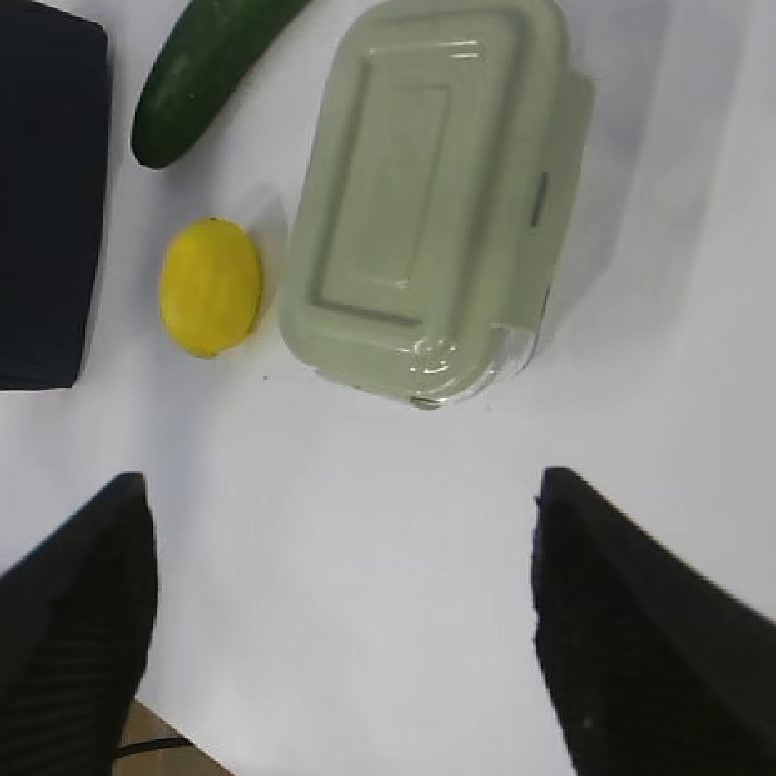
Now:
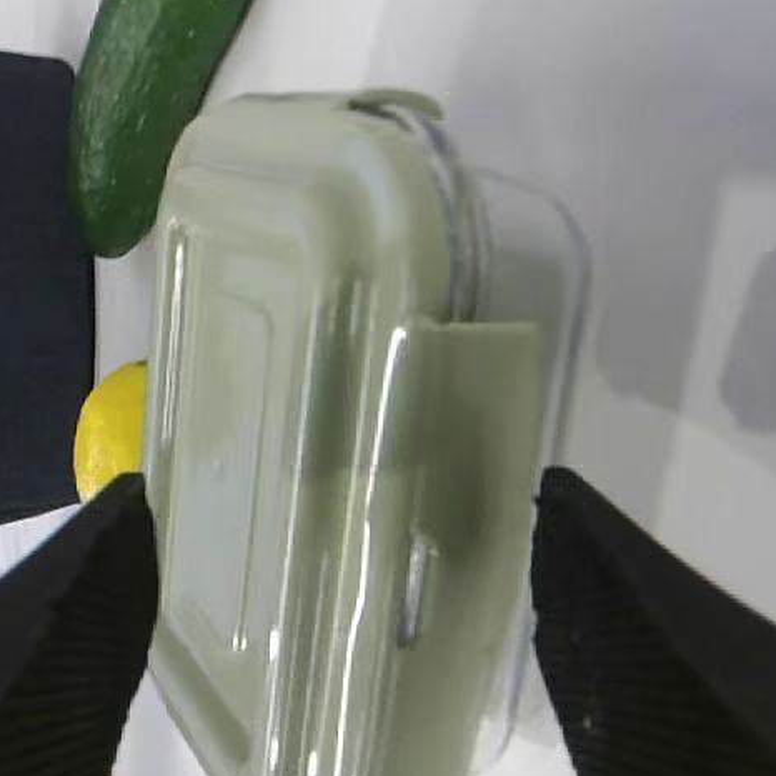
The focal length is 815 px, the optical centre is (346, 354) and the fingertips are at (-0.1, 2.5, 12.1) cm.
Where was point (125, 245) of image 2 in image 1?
[170, 158]
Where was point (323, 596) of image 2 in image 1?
[490, 204]
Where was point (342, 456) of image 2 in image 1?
[508, 135]
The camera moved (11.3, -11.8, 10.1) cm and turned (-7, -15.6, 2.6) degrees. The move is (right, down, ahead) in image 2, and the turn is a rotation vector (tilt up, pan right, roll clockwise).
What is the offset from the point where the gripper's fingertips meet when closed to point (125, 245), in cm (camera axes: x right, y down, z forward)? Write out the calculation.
In image 1: (170, 158)
Lens distortion: small
Corrected for the turn = (170, 158) rotated by (7, 15.6, -2.6) degrees = (381, 58)
Disparity in x = 381 - 125 = 256 px
Pixels from centre = 381 - 346 = 35 px
Depth = (focal length × move right - pixels from centre × move ahead) / disparity = (815 × 11.3 - 35 × 10.1) / 256 = (9209.5 - 353.5) / 256 = 8856 / 256 = 34.6 cm
Right of the camera = (x - centre x) × depth / focal length = (125 - 346) × 34.6 / 815 = -9.4 cm
Down from the camera = (y - centre y) × depth / focal length = (245 - 354) × 34.6 / 815 = -4.6 cm
Offset = (right, down, depth) - fingertips = (-9.4, -4.6, 34.6) - (-0.1, 2.5, 12.1) = (-9.3, -7.1, 22.5) cm
Between the fingers? no
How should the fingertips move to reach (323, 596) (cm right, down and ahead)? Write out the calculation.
In image 1: (490, 204)
Lens distortion: small
Corrected for the turn = (490, 204) rotated by (7, 15.6, -2.6) degrees = (736, 66)
Disparity in y = 66 - 596 = -530 px
Pixels from centre = 66 - 354 = -288 px
Depth = (focal length × move down - pixels from centre × move ahead) / disparity = (815 × (-11.8) - (-288) × 10.1) / (-530) = (-9617 - (-2908.8)) / (-530) = -6708.2 / (-530) = 12.7 cm
Right of the camera = (x - centre x) × depth / focal length = (323 - 346) × 12.7 / 815 = -0.4 cm
Down from the camera = (y - centre y) × depth / focal length = (596 - 354) × 12.7 / 815 = 3.8 cm
Offset = (right, down, depth) - fingertips = (-0.4, 3.8, 12.7) - (-0.1, 2.5, 12.1) = (-0.3, 1.3, 0.6) cm
Between the fingers? maybe
